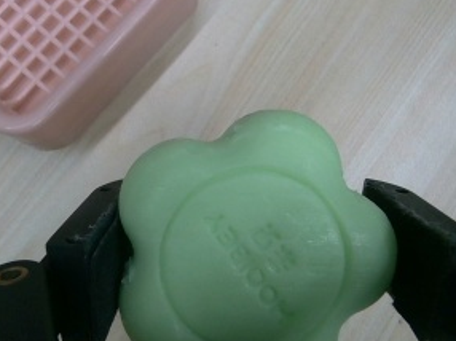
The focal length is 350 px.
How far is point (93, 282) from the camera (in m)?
0.068
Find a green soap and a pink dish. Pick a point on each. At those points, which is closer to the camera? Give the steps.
Green soap: pixel (263, 244), depth: about 7.1 cm
Pink dish: pixel (34, 53), depth: about 16.5 cm
Compare the depths: 7.1 < 16.5
Closer: green soap
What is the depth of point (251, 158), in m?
0.072
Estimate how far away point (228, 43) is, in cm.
18.0
